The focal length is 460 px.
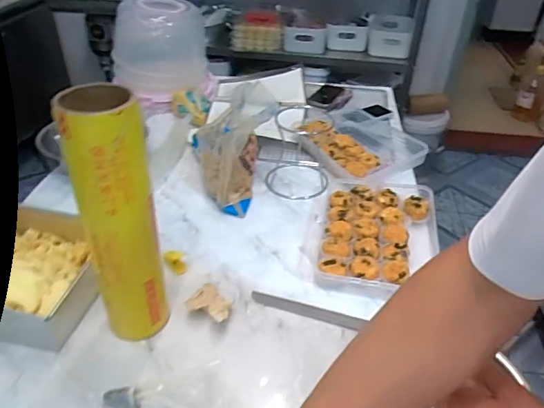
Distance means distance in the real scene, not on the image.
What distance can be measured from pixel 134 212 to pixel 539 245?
0.437 m

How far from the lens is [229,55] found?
2.068m

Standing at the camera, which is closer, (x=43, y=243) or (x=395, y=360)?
(x=395, y=360)

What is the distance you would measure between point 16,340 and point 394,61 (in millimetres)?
1852

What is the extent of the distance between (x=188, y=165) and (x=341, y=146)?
1.170 feet

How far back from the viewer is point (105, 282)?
0.630 m

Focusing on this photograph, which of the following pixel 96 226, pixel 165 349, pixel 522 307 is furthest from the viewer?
pixel 165 349

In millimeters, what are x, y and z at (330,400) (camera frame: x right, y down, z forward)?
(45, 150, 355)

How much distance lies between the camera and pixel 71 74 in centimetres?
246.9

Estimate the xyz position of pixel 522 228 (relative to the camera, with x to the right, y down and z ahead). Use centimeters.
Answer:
(15.2, 1.5, 28.2)

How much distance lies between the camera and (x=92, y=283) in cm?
70.7

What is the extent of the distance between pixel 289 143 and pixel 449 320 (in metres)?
0.838

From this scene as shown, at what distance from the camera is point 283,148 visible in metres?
1.134

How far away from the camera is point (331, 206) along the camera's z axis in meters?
0.918

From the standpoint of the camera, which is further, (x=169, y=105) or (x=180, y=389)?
(x=169, y=105)

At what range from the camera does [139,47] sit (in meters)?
1.225

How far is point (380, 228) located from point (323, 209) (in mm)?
137

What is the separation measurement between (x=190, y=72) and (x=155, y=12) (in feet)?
0.577

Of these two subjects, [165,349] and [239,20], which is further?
[239,20]

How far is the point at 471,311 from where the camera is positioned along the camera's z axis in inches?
13.28

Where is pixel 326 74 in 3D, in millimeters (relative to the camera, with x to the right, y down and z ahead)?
(249, -591, 2106)

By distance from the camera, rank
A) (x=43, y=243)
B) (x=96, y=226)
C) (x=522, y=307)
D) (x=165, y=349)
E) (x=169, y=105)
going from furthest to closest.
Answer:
(x=169, y=105)
(x=43, y=243)
(x=165, y=349)
(x=96, y=226)
(x=522, y=307)

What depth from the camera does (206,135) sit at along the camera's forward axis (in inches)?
40.27
